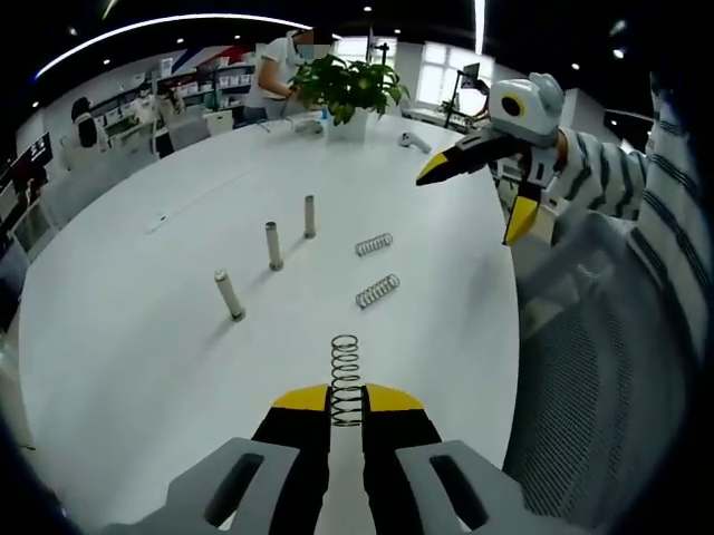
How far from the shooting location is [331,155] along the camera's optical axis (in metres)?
0.584

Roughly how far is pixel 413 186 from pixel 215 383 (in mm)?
493

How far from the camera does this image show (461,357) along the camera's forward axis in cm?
20.4

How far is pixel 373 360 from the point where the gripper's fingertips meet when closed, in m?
0.085

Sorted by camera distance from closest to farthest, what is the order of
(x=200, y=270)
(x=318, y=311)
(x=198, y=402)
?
(x=198, y=402) → (x=318, y=311) → (x=200, y=270)

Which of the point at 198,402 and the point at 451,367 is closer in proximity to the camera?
the point at 198,402

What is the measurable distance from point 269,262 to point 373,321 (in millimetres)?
143

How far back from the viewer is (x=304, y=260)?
280mm

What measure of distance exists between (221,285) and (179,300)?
99 millimetres

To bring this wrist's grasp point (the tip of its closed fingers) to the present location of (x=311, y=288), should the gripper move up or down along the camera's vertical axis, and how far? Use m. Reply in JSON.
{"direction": "up", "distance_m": 0.048}

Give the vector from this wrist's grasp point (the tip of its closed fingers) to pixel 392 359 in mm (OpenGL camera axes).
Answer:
(33, -14, -85)

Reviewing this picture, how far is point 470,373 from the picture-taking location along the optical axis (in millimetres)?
191

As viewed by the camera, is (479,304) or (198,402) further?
(479,304)

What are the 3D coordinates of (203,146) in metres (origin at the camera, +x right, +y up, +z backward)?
(-0.604, 0.538, -0.716)

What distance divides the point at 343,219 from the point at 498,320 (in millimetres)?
259

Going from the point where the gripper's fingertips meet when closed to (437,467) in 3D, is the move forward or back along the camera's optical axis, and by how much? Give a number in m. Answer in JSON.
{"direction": "back", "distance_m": 0.067}

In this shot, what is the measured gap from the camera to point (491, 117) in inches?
7.34

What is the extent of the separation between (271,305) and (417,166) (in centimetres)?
56.3

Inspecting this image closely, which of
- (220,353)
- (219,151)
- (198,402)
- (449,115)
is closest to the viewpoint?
(198,402)

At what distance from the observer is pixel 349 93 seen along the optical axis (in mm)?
577

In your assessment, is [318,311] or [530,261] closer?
[318,311]

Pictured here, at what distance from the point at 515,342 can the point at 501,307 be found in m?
0.052

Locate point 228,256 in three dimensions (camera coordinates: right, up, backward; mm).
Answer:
(-159, 27, -275)

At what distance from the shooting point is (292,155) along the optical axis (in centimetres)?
57.7

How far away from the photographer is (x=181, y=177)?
0.476m

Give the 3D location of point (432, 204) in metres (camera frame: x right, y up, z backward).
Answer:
(0.156, 0.142, -0.423)

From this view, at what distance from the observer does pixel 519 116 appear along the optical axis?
149 millimetres
